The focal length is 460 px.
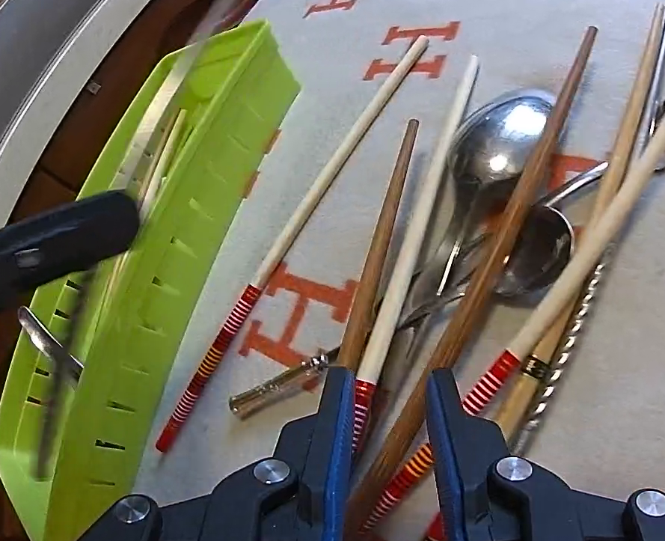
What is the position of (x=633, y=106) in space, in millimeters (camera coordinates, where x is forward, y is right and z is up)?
(130, 105, 59)

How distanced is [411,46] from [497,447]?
0.684 ft

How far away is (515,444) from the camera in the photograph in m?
0.119

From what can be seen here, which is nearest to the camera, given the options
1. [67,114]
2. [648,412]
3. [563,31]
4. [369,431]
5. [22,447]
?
[648,412]

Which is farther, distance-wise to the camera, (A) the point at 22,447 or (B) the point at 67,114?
(B) the point at 67,114

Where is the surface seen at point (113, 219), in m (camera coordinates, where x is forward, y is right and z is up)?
(0.125, -0.066, 0.015)

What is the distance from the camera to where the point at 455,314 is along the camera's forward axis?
138 mm

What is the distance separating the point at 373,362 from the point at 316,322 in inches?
1.57

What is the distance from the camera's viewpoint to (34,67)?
1.184 feet

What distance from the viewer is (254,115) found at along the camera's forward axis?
23.3cm

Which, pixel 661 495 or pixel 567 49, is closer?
pixel 661 495

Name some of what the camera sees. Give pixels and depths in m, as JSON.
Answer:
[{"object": "steel spoon", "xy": [503, 135], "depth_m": 0.156}]

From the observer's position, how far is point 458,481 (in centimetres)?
7.5

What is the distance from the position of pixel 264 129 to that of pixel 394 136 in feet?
0.265

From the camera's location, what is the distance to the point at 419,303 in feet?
0.505

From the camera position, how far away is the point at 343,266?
0.183 metres

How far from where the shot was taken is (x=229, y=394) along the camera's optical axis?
0.189 m

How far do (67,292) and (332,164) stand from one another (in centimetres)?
19.4
